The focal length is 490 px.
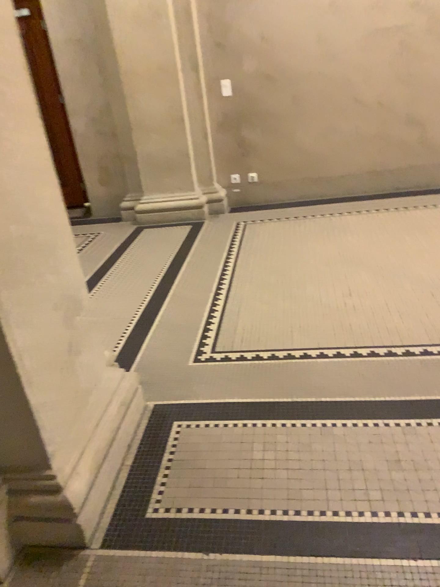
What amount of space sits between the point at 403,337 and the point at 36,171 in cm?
183

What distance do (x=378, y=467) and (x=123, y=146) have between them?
13.5 ft

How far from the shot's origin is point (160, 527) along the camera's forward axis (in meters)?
1.58

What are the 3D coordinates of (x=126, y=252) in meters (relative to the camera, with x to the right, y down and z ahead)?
(-0.79, -0.30, 4.12)

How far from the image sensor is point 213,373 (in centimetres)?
233

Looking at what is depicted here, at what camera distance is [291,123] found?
477 cm

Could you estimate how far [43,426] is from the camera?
1519 millimetres

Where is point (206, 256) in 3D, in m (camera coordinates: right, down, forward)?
(-0.10, -0.24, 3.79)

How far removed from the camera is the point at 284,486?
1662 millimetres

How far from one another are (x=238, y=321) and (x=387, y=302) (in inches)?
33.6

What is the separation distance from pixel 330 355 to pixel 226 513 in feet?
3.29

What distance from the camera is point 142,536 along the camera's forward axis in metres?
1.55

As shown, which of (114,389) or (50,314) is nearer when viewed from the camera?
(50,314)

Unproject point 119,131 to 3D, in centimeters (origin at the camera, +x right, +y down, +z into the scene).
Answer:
(-99, -156, 483)

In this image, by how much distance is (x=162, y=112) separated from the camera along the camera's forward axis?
4562 millimetres

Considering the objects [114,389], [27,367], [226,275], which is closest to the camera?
[27,367]

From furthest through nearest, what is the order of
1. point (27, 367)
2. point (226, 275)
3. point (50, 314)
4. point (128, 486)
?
point (226, 275), point (128, 486), point (50, 314), point (27, 367)

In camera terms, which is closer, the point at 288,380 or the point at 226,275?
the point at 288,380

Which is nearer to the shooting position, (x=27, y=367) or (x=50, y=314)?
(x=27, y=367)

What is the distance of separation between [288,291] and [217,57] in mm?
2701

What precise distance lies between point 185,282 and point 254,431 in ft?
5.34

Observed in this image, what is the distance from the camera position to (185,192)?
4.94 meters

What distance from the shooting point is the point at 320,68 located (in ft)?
14.9
